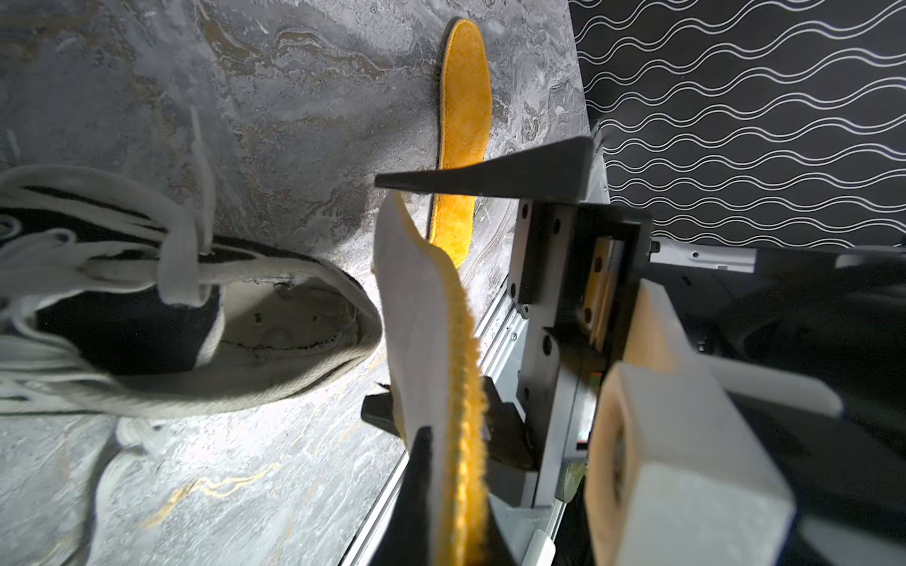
> L/R offset to the shoe from the tips, in millimeters?
left 119 millimeters
> Compute the distance along the gripper's forward axis from the finger tips to the shoe. In millimeters, please.
46 millimeters
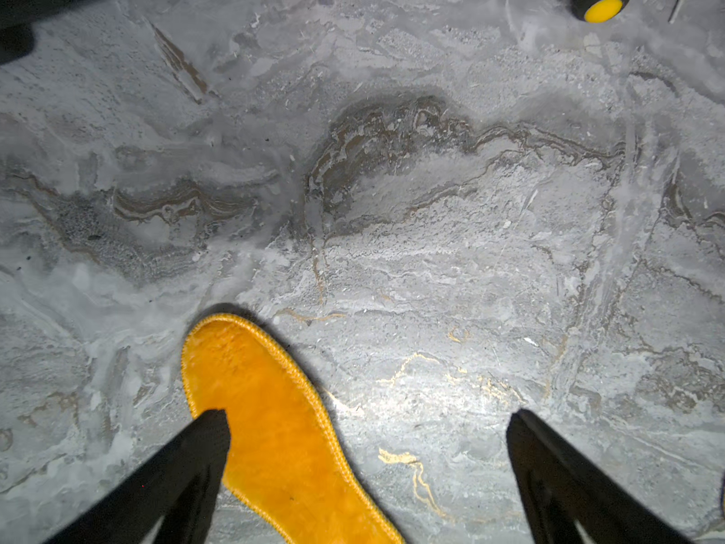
> L/R offset to the orange fleecy insole at x=290, y=474 from the tips, in millimeters?
left 52 millimeters
> Compute the distance along the gripper's forward axis from the finger tips to the orange fleecy insole at x=290, y=474. In millimeters, please.
55 millimeters
